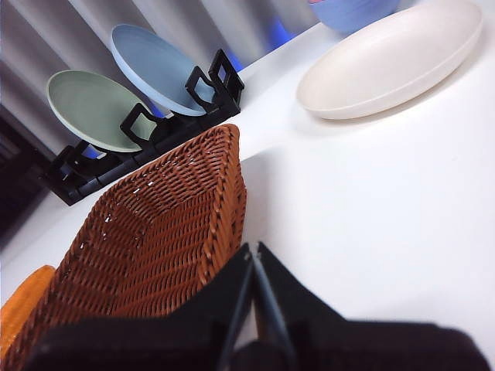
The distance from the camera to the basket located at (155, 239) is 0.37 metres.
Measured along the approach axis, the fingertips are short of the orange corn located at (16, 311) by 0.18 metres.
The sideways and vertical offset from the gripper's axis to the orange corn located at (16, 311) is 0.25 metres left and 0.18 metres down.
